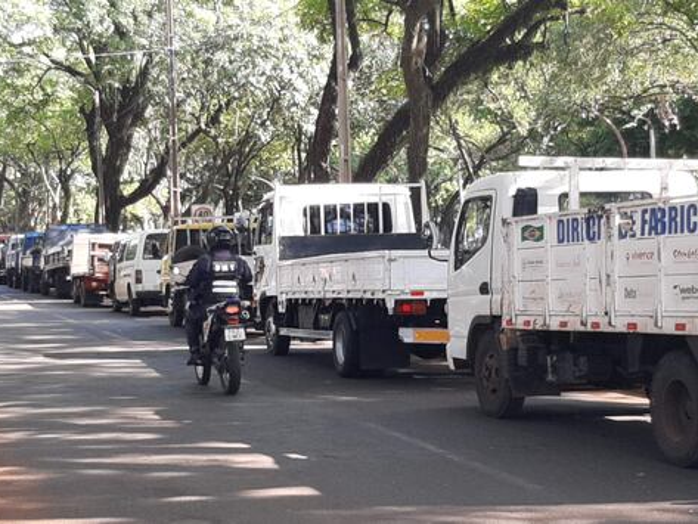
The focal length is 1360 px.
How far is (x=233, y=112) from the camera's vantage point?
159 ft

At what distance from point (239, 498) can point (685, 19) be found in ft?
77.4

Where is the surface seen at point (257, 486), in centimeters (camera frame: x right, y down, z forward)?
(-62, 153, 931)

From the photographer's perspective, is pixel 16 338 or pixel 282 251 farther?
pixel 16 338

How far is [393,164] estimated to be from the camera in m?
54.7

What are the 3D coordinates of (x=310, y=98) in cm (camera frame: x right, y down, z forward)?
(-114, -489, 4075)

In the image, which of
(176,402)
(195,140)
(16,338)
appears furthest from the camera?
(195,140)

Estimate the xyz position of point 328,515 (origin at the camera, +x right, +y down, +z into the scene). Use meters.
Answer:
(-0.12, 1.53, 8.23)

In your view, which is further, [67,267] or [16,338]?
[67,267]

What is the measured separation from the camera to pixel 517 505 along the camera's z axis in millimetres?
8439

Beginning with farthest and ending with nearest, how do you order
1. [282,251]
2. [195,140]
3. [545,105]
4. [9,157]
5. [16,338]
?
[9,157] → [195,140] → [545,105] → [16,338] → [282,251]

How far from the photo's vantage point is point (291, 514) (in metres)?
8.30

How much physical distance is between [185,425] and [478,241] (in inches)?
133

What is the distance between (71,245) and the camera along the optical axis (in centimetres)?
4196

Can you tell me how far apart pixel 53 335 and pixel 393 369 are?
9.58 metres

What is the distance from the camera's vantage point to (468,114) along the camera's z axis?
45.9 meters

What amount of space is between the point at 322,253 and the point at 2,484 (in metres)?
11.3

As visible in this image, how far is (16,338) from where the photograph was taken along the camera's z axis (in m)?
25.1

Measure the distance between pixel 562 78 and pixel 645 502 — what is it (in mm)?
22670

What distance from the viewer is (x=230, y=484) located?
30.9 ft

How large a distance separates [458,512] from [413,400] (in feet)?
21.2

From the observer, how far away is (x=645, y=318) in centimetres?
991

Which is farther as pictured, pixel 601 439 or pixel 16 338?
pixel 16 338
